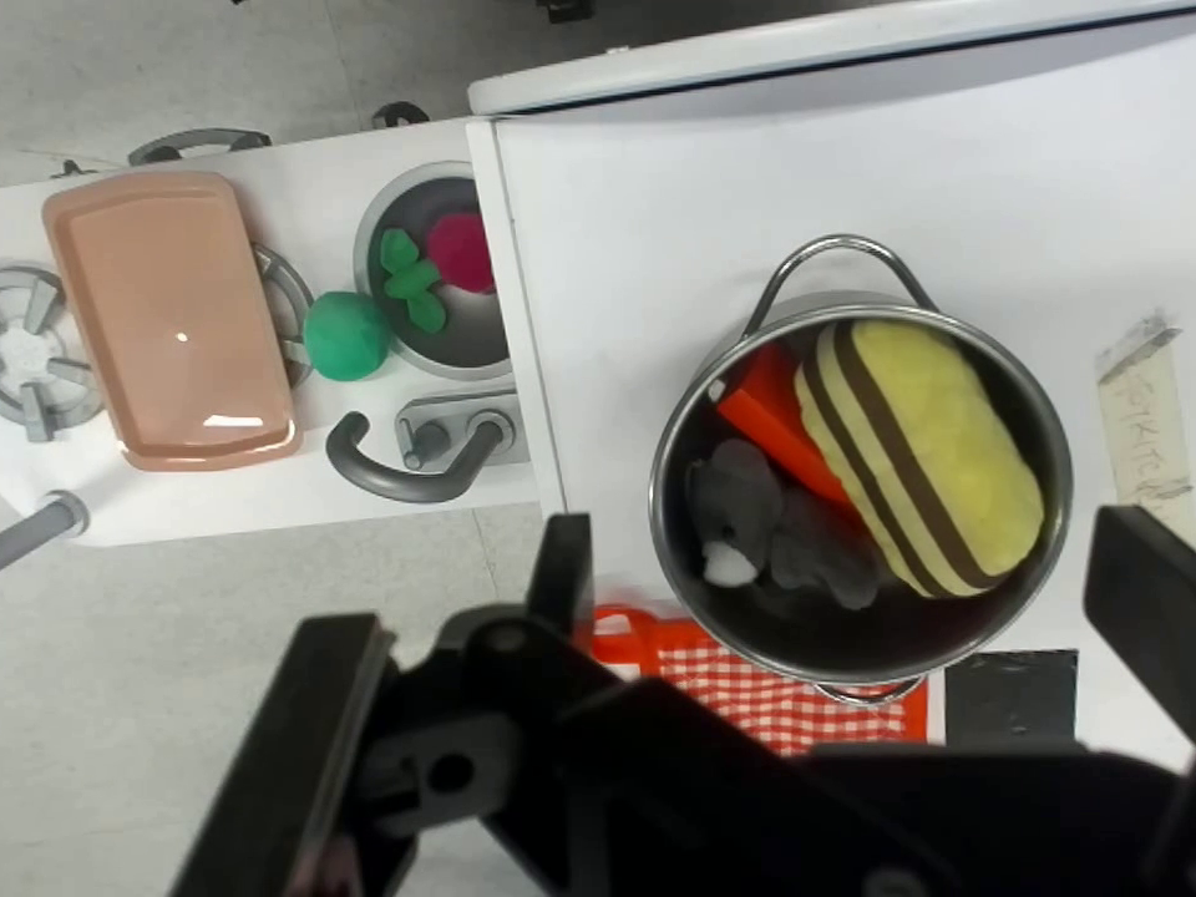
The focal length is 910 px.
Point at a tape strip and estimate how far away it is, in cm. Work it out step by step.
Pixel: (1148, 430)
Endpoints: (1105, 437), (1184, 429)
Apparent span = sqrt((1184 - 1105)**2 + (437 - 429)**2) = 79 px
Actual span ~ 2.6 cm
Distance from the camera = focal length * actual span / apparent span = 910 * 2.6 / 79 = 29.9 cm
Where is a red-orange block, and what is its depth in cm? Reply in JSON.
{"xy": [789, 424], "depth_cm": 28.9}
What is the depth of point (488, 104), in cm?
27.6
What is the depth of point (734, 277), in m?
0.304
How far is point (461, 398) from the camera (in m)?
0.707
